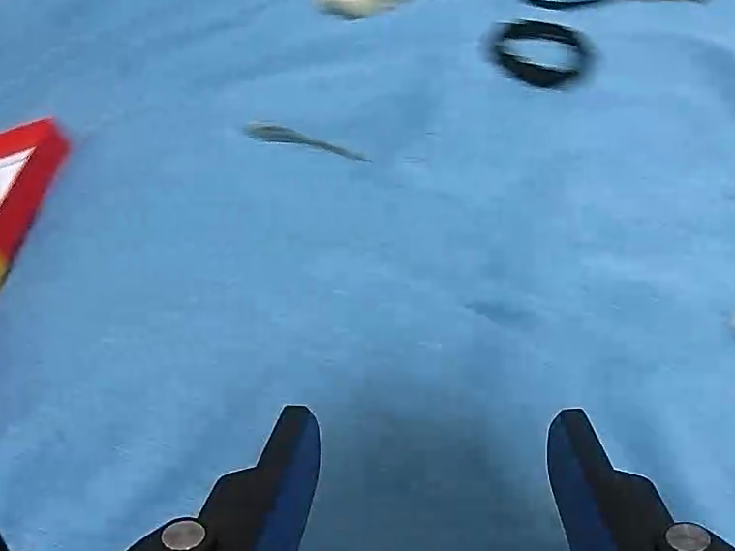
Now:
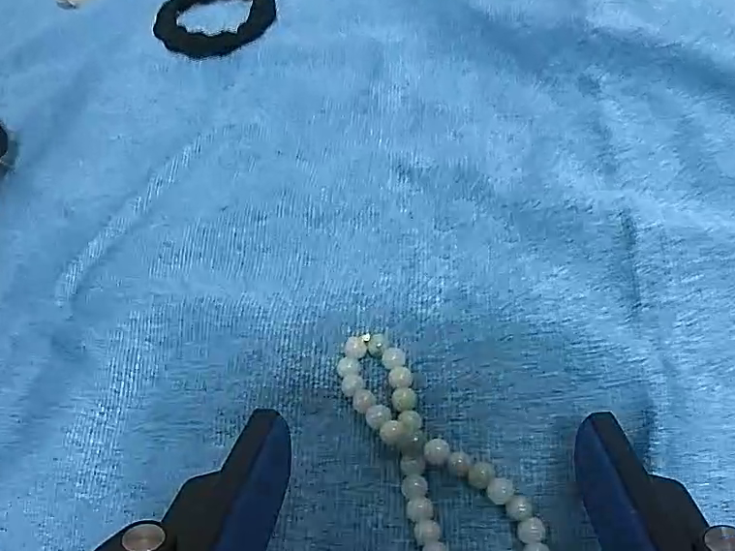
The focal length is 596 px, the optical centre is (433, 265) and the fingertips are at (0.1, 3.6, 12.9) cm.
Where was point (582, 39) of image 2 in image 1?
out of view
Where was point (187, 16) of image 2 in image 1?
[514, 48]
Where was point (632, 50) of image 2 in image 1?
out of view
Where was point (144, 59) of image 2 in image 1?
[481, 82]
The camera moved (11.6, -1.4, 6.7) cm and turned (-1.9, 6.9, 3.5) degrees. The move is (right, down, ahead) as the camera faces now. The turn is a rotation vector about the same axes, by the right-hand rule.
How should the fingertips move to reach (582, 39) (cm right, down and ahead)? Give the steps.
Same point in image 1: out of view, so can't triangulate
Depth by eye ≈ 19.3 cm
Right of the camera ≈ 5.2 cm
Down from the camera ≈ -7.9 cm
Offset = (right, down, depth) − fingertips = (5.2, -7.9, 19.3) − (0.1, 3.6, 12.9) = (5.1, -11.5, 6.4) cm
Would closing now pinch that exact spot? no
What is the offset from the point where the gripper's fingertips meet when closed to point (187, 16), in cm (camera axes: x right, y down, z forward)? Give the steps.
Same point in image 1: (514, 48)
Lens distortion: too large to triangulate
Depth by eye ≈ 25.3 cm
Right of the camera ≈ -11.9 cm
Down from the camera ≈ -12.1 cm
Offset = (right, down, depth) − fingertips = (-11.9, -12.1, 25.3) − (0.1, 3.6, 12.9) = (-12.0, -15.7, 12.4) cm
Would closing now pinch that exact spot? no
